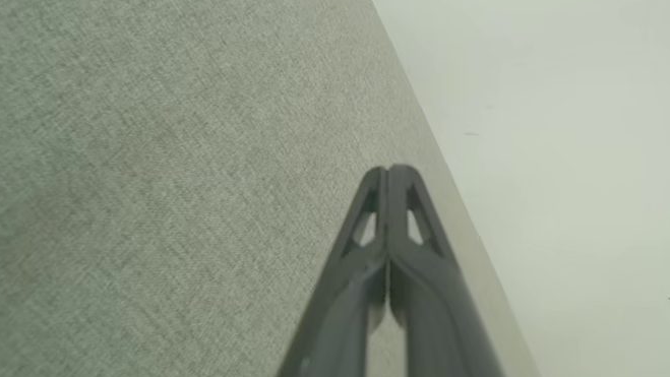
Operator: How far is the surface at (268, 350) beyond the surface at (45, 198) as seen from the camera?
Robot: Approximately 6.0 cm
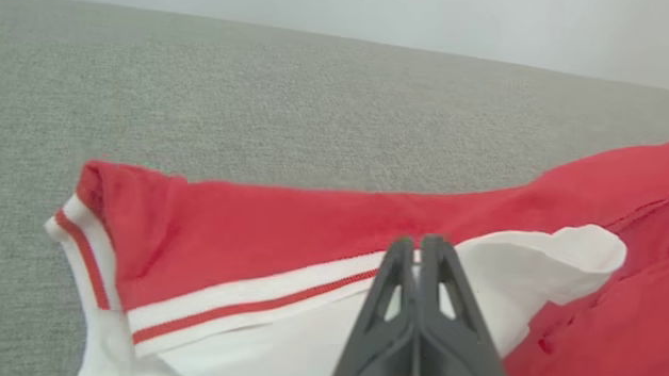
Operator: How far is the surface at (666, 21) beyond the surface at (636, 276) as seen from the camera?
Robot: Approximately 52.0 cm
